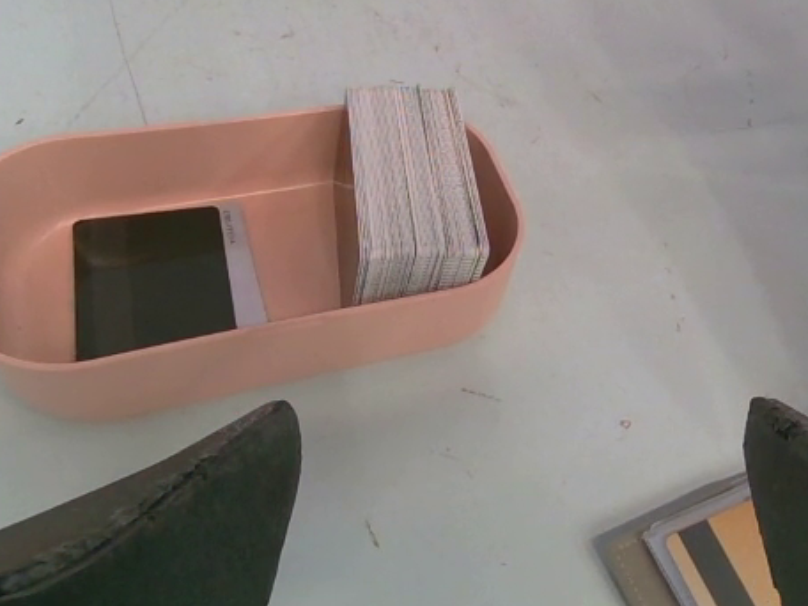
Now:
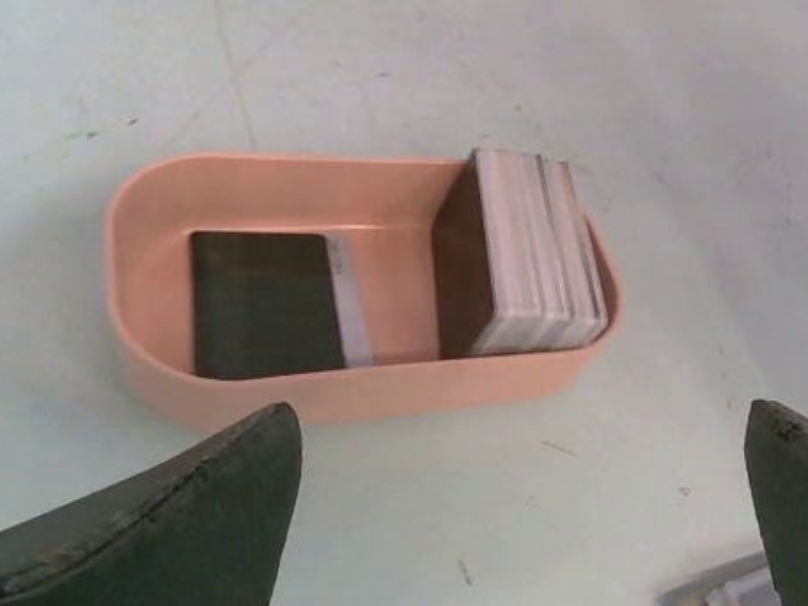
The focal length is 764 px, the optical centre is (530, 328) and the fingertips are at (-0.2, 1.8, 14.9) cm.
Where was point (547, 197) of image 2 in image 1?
[426, 129]
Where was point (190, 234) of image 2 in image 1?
[73, 224]
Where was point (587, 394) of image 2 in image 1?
[507, 331]
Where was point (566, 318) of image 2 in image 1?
[442, 251]
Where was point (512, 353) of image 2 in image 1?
[400, 296]
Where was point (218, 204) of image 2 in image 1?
[95, 189]
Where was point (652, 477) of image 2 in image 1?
[586, 414]
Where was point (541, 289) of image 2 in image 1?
[413, 225]
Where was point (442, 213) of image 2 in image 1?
[338, 165]
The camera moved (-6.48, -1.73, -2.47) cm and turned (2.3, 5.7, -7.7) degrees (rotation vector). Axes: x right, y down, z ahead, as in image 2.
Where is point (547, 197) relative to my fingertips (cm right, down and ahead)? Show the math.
In image 1: (426, 129)
Lens distortion: small
Corrected for the turn = (426, 129) rotated by (-2.3, -5.7, 7.7) degrees = (375, 141)
Parallax in x = 375 - 547 = -172 px
Pixels from centre = 375 - 530 = -155 px
Depth = (focal length * move right - pixels from centre * move ahead) / parallax = (764 * (-6.48) - (-155) * (-2.47)) / (-172) = (-4950.72 - 382.85) / (-172) = -5333.57 / (-172) = 31.0 cm
Right of the camera = (x - centre x) * depth / focal length = (547 - 530) * 31.0 / 764 = 0.7 cm
Down from the camera = (y - centre y) * depth / focal length = (197 - 328) * 31.0 / 764 = -5.3 cm
From the fingertips = (right, down, depth) - fingertips = (0.7, -5.3, 31.0) - (-0.2, 1.8, 14.9) = (0.9, -7.1, 16.1) cm
Between the fingers? no
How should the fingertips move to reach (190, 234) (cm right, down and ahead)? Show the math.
In image 1: (73, 224)
Lens distortion: small
Corrected for the turn = (73, 224) rotated by (-2.3, -5.7, 7.7) degrees = (-16, 180)
Parallax in x = -16 - 190 = -206 px
Pixels from centre = -16 - 530 = -546 px
Depth = (focal length * move right - pixels from centre * move ahead) / parallax = (764 * (-6.48) - (-546) * (-2.47)) / (-206) = (-4950.72 - 1348.62) / (-206) = -6299.34 / (-206) = 30.6 cm
Right of the camera = (x - centre x) * depth / focal length = (190 - 530) * 30.6 / 764 = -13.6 cm
Down from the camera = (y - centre y) * depth / focal length = (234 - 328) * 30.6 / 764 = -3.8 cm
From the fingertips = (right, down, depth) - fingertips = (-13.6, -3.8, 30.6) - (-0.2, 1.8, 14.9) = (-13.4, -5.6, 15.7) cm
Between the fingers? no
